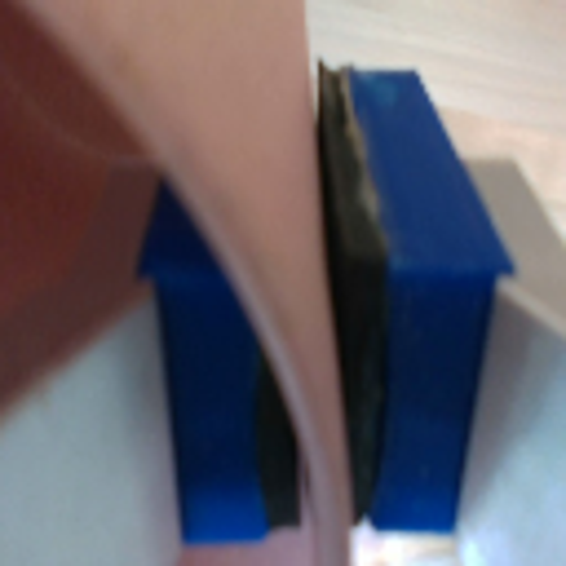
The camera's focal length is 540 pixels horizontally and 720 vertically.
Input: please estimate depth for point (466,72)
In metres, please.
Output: 0.385 m.
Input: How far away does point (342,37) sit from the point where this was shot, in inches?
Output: 14.8 in.
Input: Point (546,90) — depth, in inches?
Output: 15.4 in.
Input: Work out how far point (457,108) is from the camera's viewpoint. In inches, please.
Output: 15.5 in.
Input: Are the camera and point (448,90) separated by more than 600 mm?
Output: No.
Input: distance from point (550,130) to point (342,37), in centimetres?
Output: 16.2 cm.
